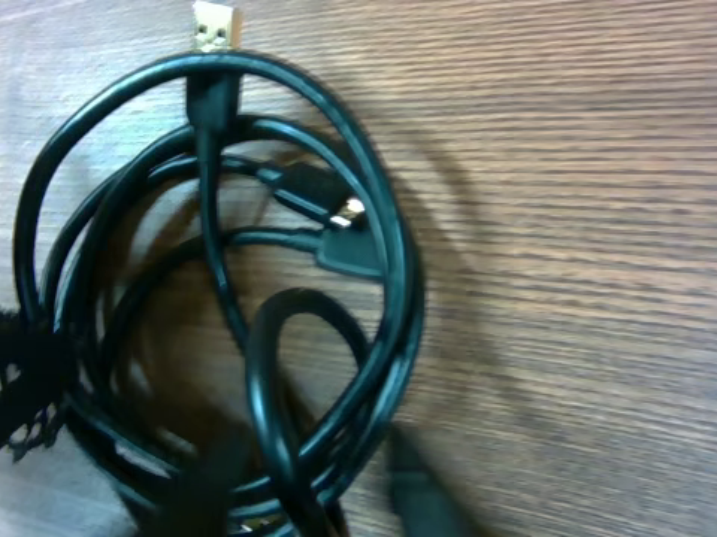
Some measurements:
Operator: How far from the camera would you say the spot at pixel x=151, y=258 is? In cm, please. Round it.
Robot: approx. 16 cm
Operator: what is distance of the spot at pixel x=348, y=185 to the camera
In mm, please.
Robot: approx. 134 mm
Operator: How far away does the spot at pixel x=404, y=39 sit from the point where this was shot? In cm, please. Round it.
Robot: approx. 15 cm
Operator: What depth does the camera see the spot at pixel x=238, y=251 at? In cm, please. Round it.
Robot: approx. 15 cm
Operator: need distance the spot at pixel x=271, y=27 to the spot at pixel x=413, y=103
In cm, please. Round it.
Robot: approx. 6 cm
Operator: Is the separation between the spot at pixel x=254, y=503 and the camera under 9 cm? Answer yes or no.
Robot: no
